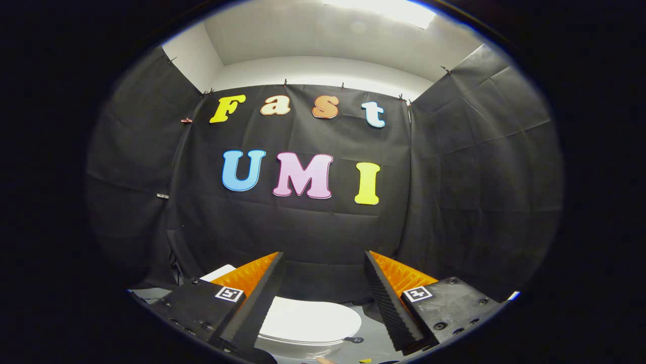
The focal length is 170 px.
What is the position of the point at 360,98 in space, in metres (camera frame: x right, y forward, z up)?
(0.283, 1.220, 0.891)

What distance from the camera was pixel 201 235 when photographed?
2.693 ft

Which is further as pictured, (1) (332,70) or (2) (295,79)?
(1) (332,70)

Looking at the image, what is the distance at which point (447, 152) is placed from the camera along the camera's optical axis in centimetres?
82.4

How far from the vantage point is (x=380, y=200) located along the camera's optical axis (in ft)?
3.355

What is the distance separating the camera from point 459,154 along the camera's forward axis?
28.40 inches

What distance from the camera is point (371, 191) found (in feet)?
3.343

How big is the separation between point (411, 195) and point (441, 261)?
22.07 inches

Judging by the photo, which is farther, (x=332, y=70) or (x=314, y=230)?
(x=332, y=70)

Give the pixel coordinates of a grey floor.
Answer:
(371,333)

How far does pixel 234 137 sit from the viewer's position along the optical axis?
0.953 m

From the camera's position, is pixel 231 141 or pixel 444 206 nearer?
pixel 444 206

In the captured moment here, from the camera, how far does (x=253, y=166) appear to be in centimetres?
93.5

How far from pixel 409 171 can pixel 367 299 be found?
3.733ft

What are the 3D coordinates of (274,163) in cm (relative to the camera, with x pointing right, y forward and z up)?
(-32.5, 95.8, 17.4)

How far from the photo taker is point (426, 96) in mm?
1038

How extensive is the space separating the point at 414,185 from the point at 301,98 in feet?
3.719

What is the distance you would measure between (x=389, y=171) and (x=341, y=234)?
577mm
